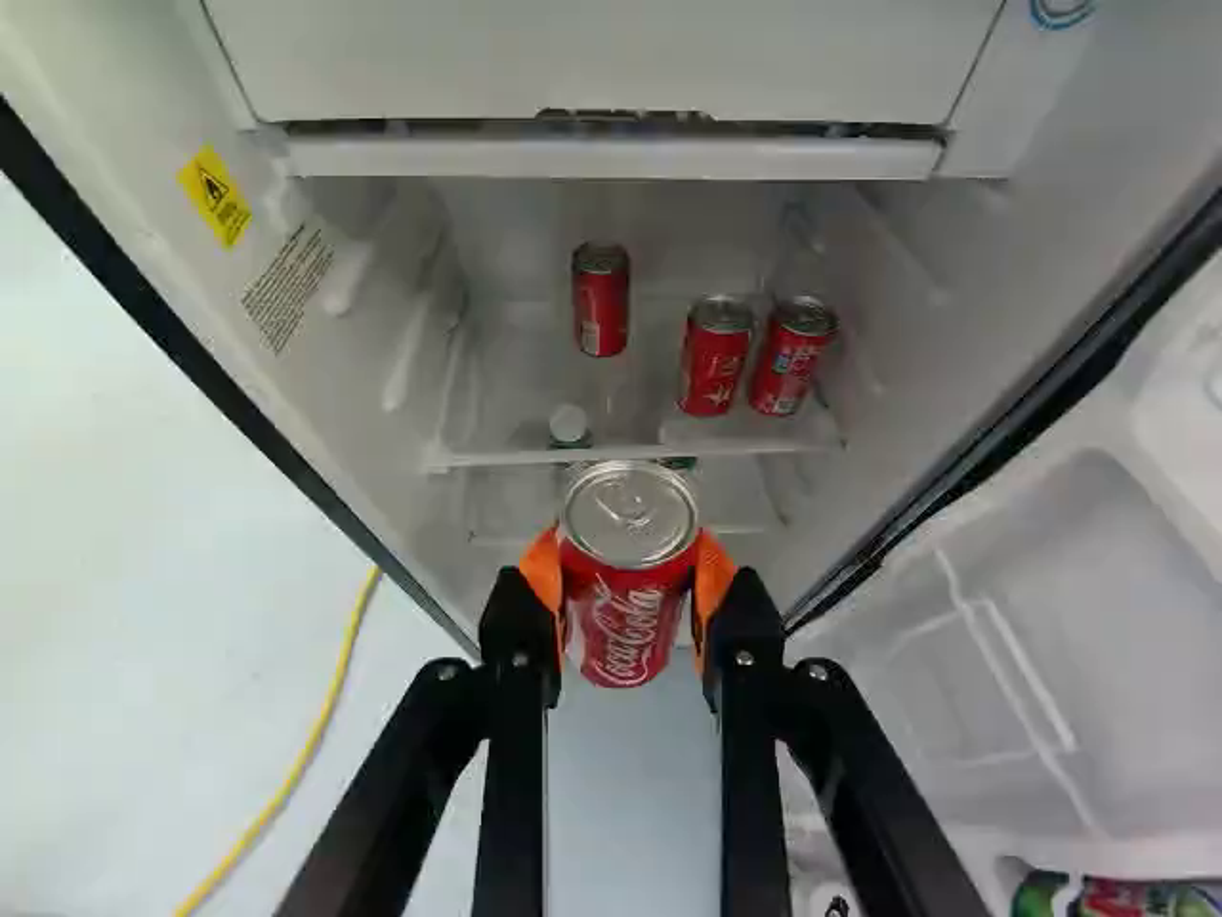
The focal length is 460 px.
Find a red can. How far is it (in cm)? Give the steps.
Position in the image: (600, 266)
Edges: (600, 243), (600, 356)
Size in pixels = 356 − 243 = 113 px
True size ≈ 10.6 cm
Depth = focal length × true size ÷ size in pixels = 460 × 10.6 ÷ 113 = 43.2 cm
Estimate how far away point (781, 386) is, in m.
0.42
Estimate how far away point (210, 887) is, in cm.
53.0
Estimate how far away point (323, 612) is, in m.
0.73
